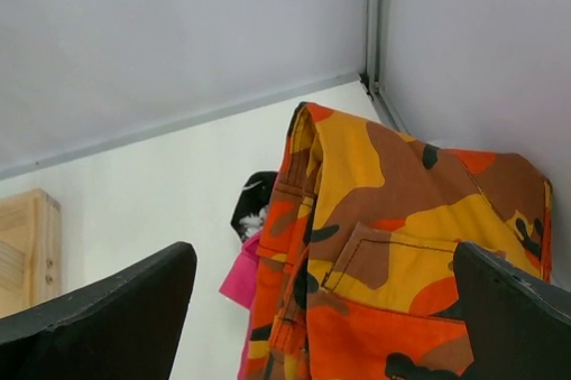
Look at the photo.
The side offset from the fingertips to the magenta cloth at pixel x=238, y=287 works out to 79 millimetres left.
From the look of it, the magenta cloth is 382 millimetres from the camera.
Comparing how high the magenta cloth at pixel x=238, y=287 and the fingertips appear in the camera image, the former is lower.
